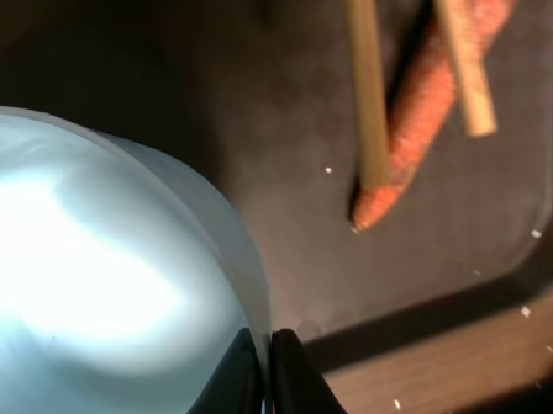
[INFO] the point at (141, 137) z-depth: 15.2 centimeters.
[INFO] the point at (4, 78)/the point at (530, 107) closer to camera: The point at (4, 78).
[INFO] the point at (452, 270) depth (from camera): 21.2 centimeters.
[INFO] depth to the point at (184, 301): 12.7 centimeters.
[INFO] viewer distance to the point at (38, 235): 12.8 centimeters.
